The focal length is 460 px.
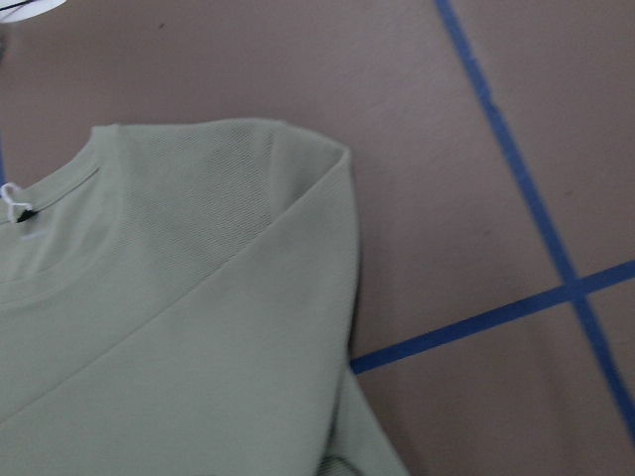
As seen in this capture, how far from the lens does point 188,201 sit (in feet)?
1.183

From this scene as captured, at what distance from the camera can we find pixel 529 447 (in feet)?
0.892

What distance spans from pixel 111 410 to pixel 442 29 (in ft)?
1.223

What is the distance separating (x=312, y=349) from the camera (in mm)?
309

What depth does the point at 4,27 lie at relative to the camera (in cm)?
44.8

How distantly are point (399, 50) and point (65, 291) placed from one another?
0.324 metres

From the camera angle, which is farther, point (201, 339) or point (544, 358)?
point (201, 339)

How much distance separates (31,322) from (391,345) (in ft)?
0.959

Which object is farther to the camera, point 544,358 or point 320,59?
point 320,59

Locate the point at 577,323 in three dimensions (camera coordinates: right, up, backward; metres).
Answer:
(0.158, -0.053, -0.279)

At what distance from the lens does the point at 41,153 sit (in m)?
0.408

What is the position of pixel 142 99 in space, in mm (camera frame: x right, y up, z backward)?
(-151, 117, -393)

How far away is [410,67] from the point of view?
0.337 meters

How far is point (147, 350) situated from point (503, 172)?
0.285 m

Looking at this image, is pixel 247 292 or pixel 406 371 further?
pixel 247 292

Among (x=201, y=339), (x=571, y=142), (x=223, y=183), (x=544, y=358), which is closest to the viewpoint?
(x=544, y=358)

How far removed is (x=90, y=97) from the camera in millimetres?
407

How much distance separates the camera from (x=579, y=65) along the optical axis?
12.10 inches

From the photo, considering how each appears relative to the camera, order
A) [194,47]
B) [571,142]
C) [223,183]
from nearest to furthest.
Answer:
[571,142] → [223,183] → [194,47]

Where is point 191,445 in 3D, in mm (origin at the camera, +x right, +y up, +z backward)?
(-88, -146, -319)

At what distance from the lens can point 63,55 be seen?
424mm

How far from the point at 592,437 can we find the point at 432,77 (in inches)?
9.97

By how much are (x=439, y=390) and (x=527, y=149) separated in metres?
0.168
